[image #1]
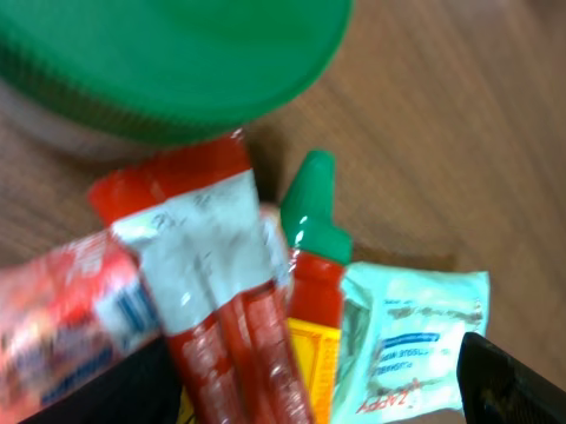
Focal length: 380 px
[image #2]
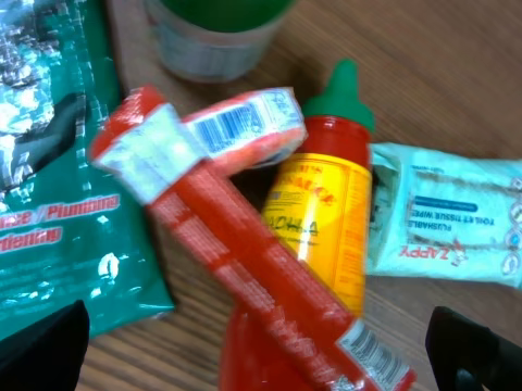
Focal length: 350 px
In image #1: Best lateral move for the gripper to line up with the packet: right.
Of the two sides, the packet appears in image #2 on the right.
